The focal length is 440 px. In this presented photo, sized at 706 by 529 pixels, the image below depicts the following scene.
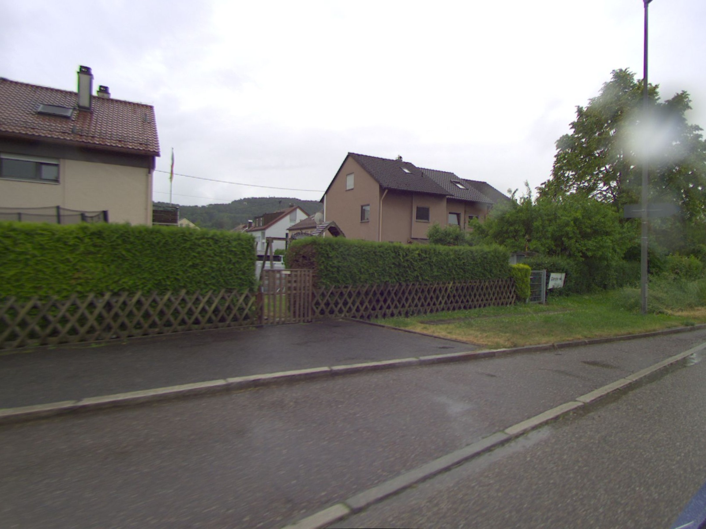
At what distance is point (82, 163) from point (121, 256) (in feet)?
46.9

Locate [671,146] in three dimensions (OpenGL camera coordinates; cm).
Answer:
(1618, 576, -2142)

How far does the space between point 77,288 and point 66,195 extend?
1420 centimetres

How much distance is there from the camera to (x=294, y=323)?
8.35 meters

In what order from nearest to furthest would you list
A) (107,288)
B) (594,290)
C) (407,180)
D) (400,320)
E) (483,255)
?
(107,288)
(400,320)
(483,255)
(594,290)
(407,180)

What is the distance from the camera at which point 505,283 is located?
1267cm

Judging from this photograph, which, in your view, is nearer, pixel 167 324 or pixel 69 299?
pixel 69 299

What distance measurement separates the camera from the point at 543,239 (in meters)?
15.8

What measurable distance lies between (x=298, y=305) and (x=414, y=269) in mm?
3206

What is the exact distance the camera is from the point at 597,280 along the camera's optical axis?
16.5 metres

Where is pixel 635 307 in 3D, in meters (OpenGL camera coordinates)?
(8.01, -1.16, -12.07)

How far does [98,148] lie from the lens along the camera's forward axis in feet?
58.7

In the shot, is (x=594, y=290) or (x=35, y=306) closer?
(x=35, y=306)

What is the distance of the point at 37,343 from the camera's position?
6.04m

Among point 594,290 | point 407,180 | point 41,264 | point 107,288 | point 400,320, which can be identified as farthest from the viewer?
point 407,180

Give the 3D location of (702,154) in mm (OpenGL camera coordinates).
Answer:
(16151, 4912, -19424)

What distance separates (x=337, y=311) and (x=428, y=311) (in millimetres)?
2725

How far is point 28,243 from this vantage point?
6011mm

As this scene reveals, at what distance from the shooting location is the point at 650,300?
11.1 metres

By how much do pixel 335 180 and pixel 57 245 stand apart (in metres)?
32.8

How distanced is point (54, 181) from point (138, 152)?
3.32 metres

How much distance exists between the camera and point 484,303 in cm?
1257

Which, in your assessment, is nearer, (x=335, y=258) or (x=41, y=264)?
(x=41, y=264)
